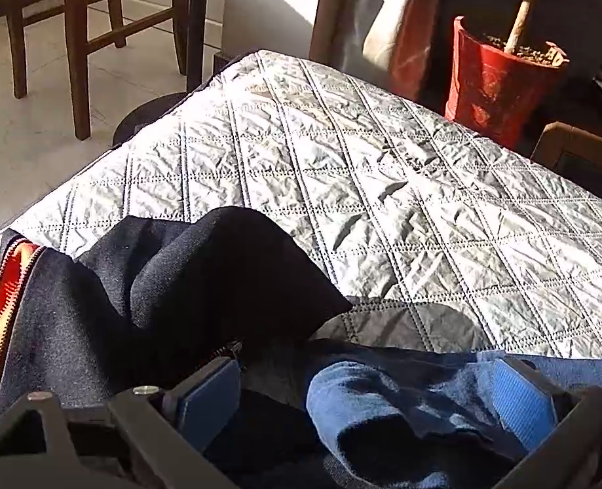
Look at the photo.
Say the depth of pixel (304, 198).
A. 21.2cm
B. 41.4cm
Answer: B
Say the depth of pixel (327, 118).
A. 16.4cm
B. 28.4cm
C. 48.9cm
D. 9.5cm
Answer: C
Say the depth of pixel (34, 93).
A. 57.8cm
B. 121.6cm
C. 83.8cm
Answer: B
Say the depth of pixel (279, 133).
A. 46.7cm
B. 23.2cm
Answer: A
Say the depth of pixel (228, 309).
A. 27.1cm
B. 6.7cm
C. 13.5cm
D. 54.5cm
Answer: A
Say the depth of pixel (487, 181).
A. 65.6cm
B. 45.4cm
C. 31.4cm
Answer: B
